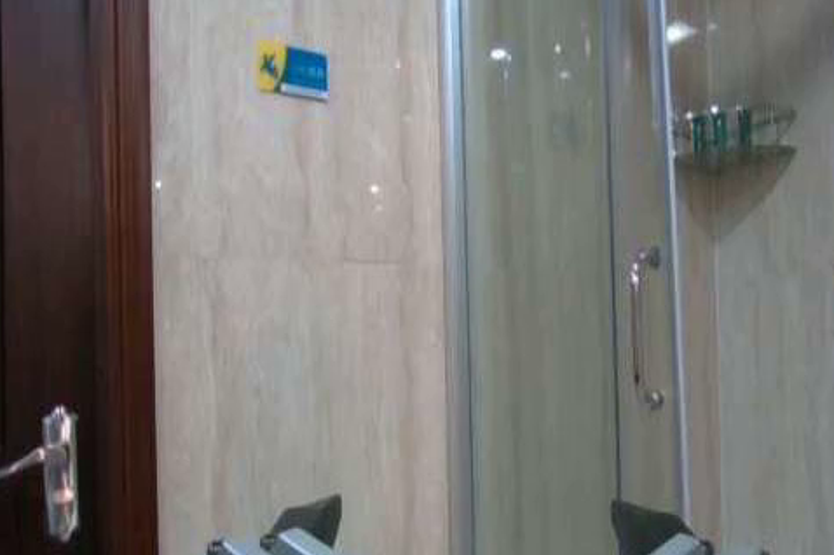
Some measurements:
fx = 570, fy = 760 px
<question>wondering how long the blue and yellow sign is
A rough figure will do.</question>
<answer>0.11 m.</answer>
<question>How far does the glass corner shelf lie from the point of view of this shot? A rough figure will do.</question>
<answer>1.43 m.</answer>
